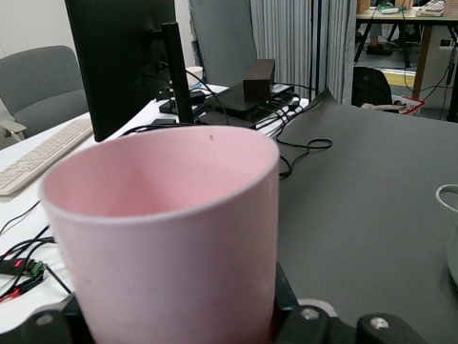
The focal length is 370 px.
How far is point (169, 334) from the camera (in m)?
0.092
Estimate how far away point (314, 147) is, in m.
0.944
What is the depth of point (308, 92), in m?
1.200
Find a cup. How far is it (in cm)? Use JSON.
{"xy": [173, 236], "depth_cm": 7.8}
